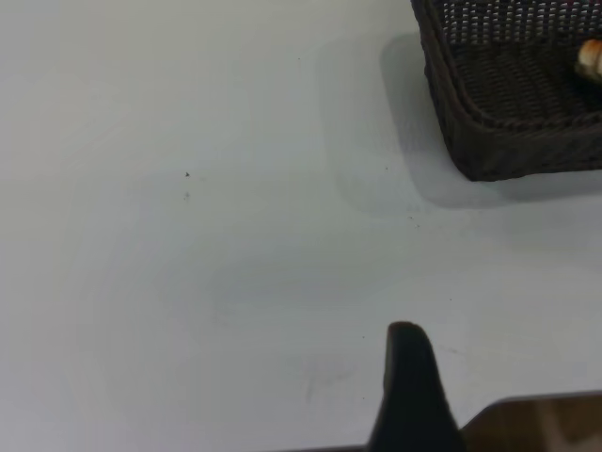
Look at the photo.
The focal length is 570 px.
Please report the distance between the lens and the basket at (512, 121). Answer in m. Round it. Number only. 0.40
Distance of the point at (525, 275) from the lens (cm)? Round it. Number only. 47
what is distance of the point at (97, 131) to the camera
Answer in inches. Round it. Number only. 21
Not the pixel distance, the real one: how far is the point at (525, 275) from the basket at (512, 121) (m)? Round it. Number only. 0.13
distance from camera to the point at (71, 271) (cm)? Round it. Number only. 46
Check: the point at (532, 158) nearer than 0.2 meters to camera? no
